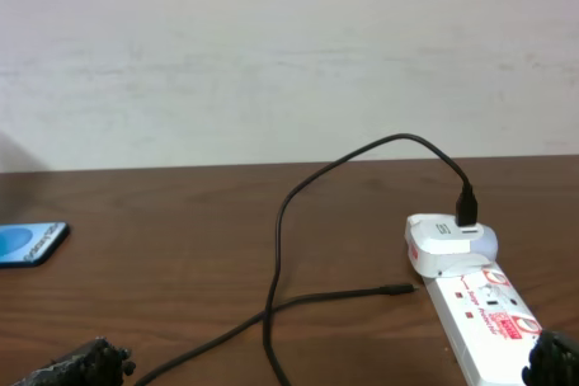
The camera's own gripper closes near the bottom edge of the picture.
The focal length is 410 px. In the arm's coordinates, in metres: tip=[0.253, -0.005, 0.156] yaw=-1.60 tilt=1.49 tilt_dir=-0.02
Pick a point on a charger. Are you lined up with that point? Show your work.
Charger: pixel (450, 239)
Going straight down, the gripper lands: below the image
Offset right in the image: about 0.108 m
Offset up in the image: about 0.234 m
Image right, in the arm's axes = (cos(yaw), sin(yaw)) = (cos(-1.60), sin(-1.60)) = (-0.029, -1.000)
Image up, in the arm's axes = (-sin(yaw), cos(yaw)) = (1.000, -0.029)
Move = offset right * image right + offset up * image up = 0.108 * (-0.029, -1.000) + 0.234 * (1.000, -0.029) = (0.231, -0.115) m
Goal = tip + move = (0.253, -0.005) + (0.231, -0.115) = (0.484, -0.120) m
Length of the move = sqrt(0.231^2 + (-0.115)^2) = 0.258 m
Lined up (within 0.02 m)? 0.258 >= 0.02, so no
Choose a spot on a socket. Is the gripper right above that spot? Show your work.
Socket: pixel (490, 333)
Going straight down, the gripper lands: below the image
Offset right in the image: about 0.117 m
Offset up in the image: about 0.149 m
Image right, in the arm's axes = (cos(yaw), sin(yaw)) = (cos(-1.60), sin(-1.60)) = (-0.029, -1.000)
Image up, in the arm's axes = (-sin(yaw), cos(yaw)) = (1.000, -0.029)
Move = offset right * image right + offset up * image up = 0.117 * (-0.029, -1.000) + 0.149 * (1.000, -0.029) = (0.146, -0.121) m
Goal = tip + move = (0.253, -0.005) + (0.146, -0.121) = (0.399, -0.126) m
Length of the move = sqrt(0.146^2 + (-0.121)^2) = 0.190 m
Lined up (within 0.02 m)? 0.190 >= 0.02, so no
